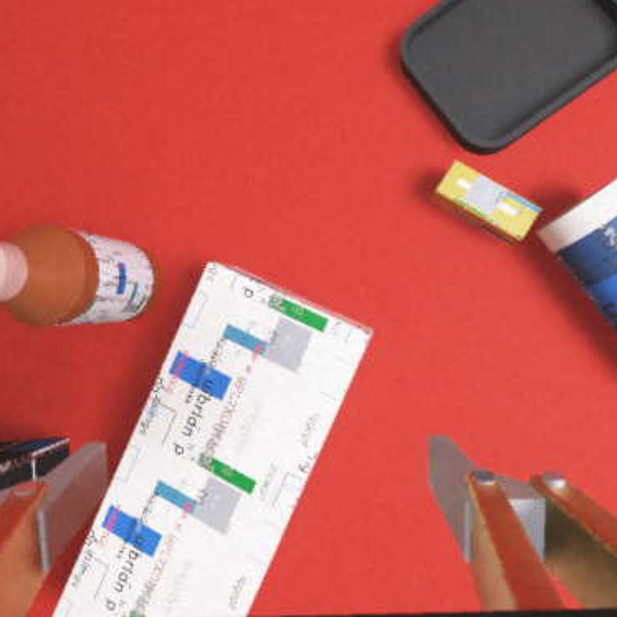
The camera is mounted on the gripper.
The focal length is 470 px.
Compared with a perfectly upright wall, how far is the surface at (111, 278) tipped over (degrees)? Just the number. 0
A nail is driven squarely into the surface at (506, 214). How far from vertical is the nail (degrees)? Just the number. 0
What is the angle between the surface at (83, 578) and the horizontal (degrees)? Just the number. 0
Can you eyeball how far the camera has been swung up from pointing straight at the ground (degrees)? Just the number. 10
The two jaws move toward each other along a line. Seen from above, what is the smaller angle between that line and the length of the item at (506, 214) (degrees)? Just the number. 35
